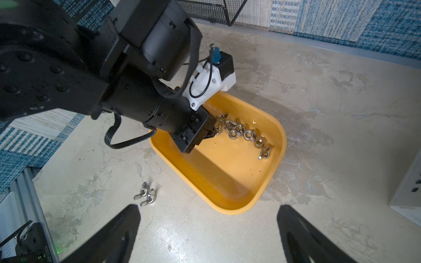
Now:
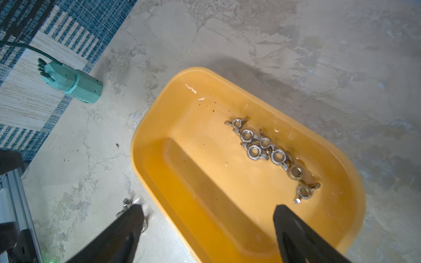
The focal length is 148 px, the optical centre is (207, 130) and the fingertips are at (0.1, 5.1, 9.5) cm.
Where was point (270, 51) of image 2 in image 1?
[241, 73]
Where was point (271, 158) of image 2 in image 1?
[244, 136]
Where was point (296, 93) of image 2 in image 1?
[258, 97]
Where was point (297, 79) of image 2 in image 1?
[258, 89]
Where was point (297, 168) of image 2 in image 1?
[259, 140]
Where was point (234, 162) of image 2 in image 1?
[220, 142]
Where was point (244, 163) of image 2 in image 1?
[227, 141]
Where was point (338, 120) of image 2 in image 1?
[282, 111]
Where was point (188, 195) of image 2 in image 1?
[191, 168]
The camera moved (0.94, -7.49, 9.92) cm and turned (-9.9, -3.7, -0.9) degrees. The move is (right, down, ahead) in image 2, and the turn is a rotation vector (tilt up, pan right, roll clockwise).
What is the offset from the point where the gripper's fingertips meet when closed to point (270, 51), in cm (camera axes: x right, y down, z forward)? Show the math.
Same point in image 1: (241, 73)
Lens distortion: small
Without the rotation = (241, 73) rotated by (9.9, 3.7, 0.9) degrees = (256, 40)
Disparity in x = 256 - 270 = -14 px
Pixels from centre = 256 - 207 = 49 px
Depth = (focal length × move right - pixels from centre × move ahead) / disparity = (148 × 0.94 - 49 × 9.92) / (-14) = (139.12 - 486.08) / (-14) = -346.96 / (-14) = 24.8 cm
Right of the camera ≈ 10.5 cm
Down from the camera ≈ -12.2 cm
From the fingertips = (right, down, depth) - fingertips = (10.5, -12.2, 24.8) - (0.1, 5.1, 9.5) = (10.4, -17.3, 15.3) cm
Is that point where the fingertips would close? no
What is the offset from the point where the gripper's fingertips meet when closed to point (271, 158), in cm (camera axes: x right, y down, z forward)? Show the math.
Same point in image 1: (244, 136)
Lens distortion: small
Without the rotation = (244, 136) rotated by (9.9, 3.7, 0.9) degrees = (255, 111)
Disparity in y = 111 - 158 = -47 px
Pixels from centre = 111 - 130 = -19 px
Depth = (focal length × move down - pixels from centre × move ahead) / disparity = (148 × (-7.49) - (-19) × 9.92) / (-47) = (-1108.52 - (-188.48)) / (-47) = -920.04 / (-47) = 19.6 cm
Right of the camera ≈ 8.5 cm
Down from the camera ≈ 3.5 cm
From the fingertips = (right, down, depth) - fingertips = (8.5, 3.5, 19.6) - (0.1, 5.1, 9.5) = (8.4, -1.6, 10.1) cm
Is that point where the fingertips would close? no
